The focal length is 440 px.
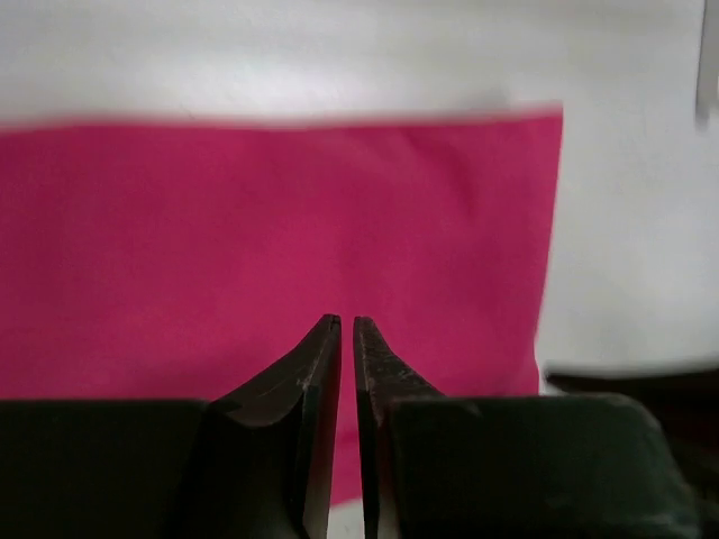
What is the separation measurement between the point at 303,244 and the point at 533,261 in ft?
0.607

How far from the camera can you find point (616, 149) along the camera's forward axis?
416 mm

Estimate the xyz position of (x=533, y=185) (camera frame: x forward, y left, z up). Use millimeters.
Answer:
(327, -128, 67)

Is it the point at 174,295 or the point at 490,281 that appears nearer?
the point at 174,295

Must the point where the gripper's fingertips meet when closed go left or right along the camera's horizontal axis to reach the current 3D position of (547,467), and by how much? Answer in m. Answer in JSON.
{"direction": "right", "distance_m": 0.019}

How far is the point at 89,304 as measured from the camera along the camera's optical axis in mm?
223

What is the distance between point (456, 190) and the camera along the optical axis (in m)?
0.307

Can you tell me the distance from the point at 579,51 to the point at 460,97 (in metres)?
0.140

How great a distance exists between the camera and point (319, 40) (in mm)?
283

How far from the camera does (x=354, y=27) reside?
29.3 centimetres

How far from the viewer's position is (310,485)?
0.083m

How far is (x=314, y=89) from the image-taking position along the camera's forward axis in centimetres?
28.5

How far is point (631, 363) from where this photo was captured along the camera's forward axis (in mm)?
460

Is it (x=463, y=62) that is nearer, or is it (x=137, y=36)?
(x=137, y=36)

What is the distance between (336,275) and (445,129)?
0.450 feet

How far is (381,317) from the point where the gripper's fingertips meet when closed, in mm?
131

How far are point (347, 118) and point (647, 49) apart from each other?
0.331 m

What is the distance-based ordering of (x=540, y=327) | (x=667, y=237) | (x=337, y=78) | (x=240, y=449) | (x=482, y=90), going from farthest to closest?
(x=667, y=237), (x=540, y=327), (x=482, y=90), (x=337, y=78), (x=240, y=449)

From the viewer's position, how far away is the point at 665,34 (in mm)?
430

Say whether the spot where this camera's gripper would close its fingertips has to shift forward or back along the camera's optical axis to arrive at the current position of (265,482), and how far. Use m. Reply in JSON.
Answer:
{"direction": "back", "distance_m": 0.094}

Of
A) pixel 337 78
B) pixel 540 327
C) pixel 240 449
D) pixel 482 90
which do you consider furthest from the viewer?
pixel 540 327

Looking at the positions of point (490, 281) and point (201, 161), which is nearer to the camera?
point (201, 161)

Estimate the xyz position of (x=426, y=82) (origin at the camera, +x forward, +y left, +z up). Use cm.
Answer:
(32.0, -4.7, 14.2)

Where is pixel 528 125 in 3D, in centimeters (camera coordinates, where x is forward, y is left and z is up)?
(33.7, -12.8, 11.6)

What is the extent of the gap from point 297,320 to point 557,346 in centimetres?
26.9

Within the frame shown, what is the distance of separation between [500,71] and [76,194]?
31.0 cm

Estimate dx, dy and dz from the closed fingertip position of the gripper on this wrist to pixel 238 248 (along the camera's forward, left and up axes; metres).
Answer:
(0.095, 0.063, 0.031)
